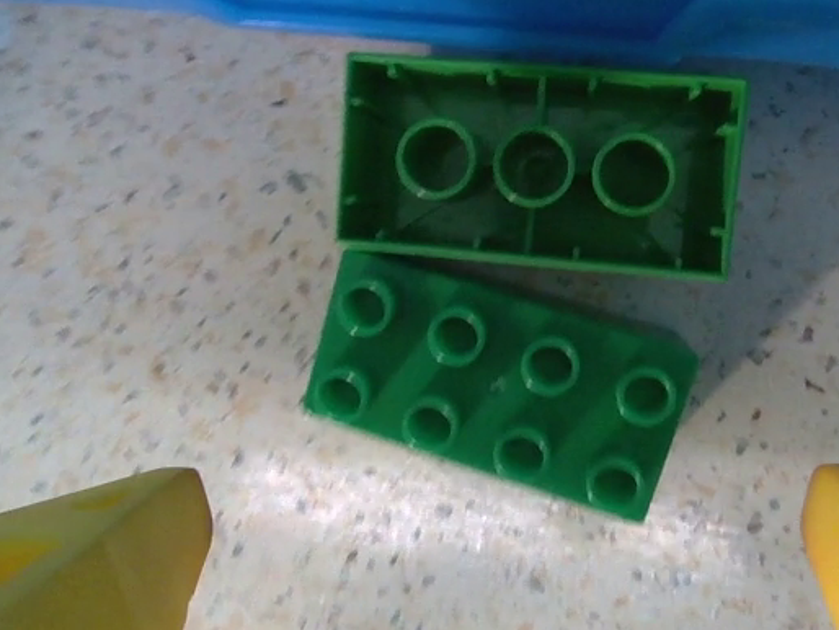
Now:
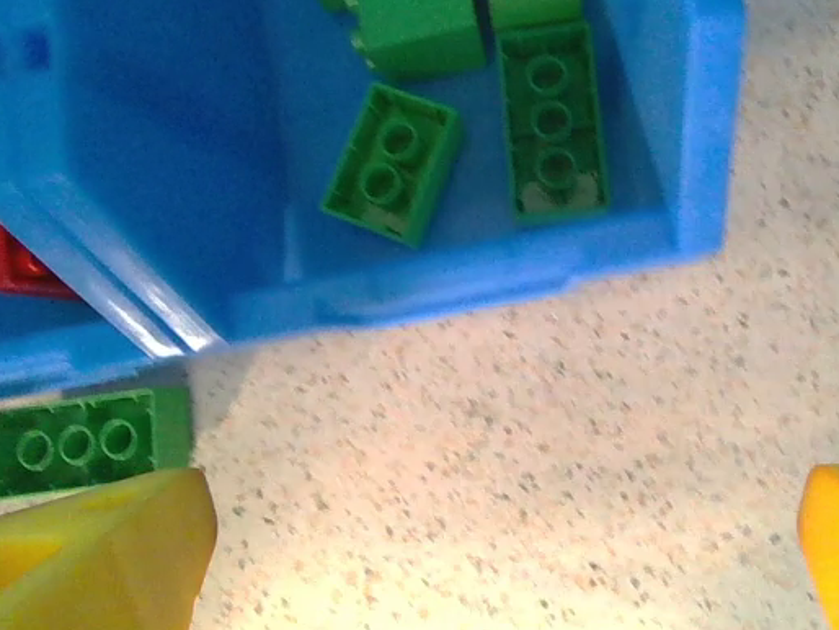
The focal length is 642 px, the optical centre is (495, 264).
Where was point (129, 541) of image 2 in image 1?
on the gripper
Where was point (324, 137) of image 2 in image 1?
out of view
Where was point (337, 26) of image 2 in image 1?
out of view
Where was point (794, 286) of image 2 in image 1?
out of view
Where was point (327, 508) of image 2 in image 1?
out of view
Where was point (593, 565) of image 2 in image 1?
out of view
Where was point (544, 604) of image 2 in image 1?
out of view
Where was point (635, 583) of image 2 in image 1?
out of view
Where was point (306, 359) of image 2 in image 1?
out of view
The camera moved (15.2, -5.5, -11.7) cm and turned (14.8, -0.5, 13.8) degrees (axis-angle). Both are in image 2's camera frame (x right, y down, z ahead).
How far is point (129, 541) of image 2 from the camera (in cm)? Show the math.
Same point in image 1: it moves with the camera, so can't triangulate
Estimated depth ≈ 7.4 cm
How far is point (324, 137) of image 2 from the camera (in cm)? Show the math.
Same point in image 1: out of view, so can't triangulate
Estimated depth ≈ 24.3 cm
